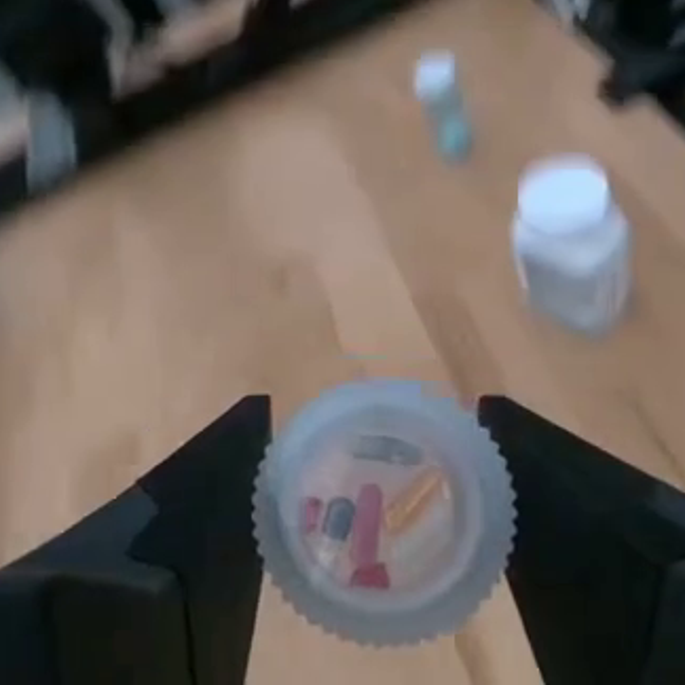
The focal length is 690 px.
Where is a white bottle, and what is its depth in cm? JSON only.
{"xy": [569, 227], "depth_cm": 29.4}
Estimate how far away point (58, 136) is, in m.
0.618
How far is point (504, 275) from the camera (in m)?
0.388
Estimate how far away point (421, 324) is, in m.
0.391
